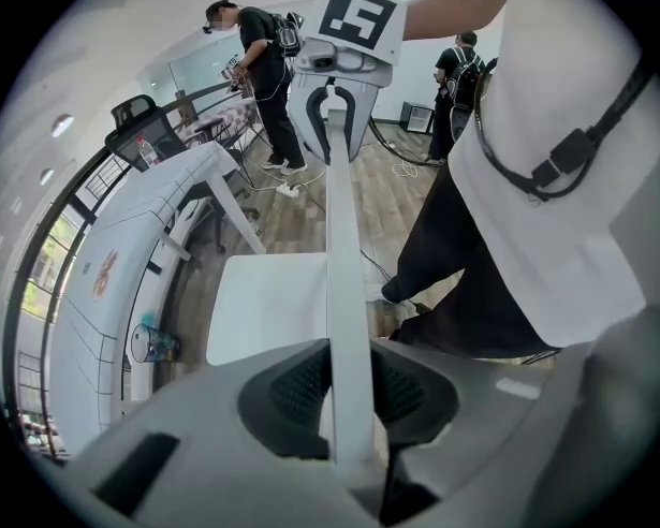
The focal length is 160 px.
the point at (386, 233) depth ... 1148 mm
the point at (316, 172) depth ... 1565 mm
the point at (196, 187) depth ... 766 mm
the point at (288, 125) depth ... 1251 mm
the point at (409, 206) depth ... 1282 mm
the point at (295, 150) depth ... 1473 mm
